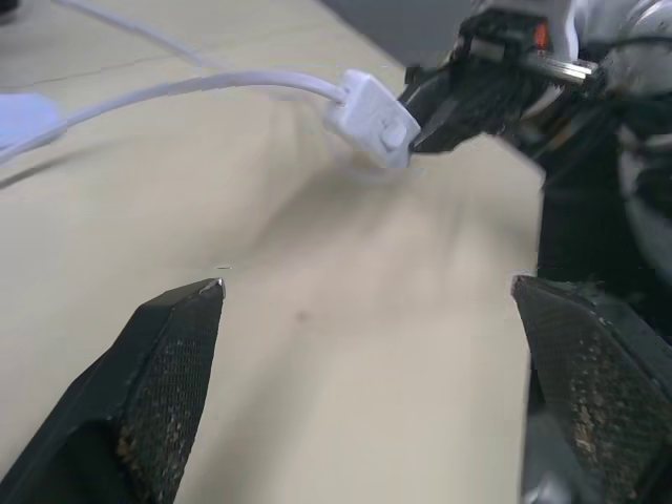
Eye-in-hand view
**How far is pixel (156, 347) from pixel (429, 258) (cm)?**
Approximately 28.9cm

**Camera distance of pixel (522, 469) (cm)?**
Approximately 24.7cm

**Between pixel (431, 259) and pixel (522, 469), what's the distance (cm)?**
Approximately 15.7cm

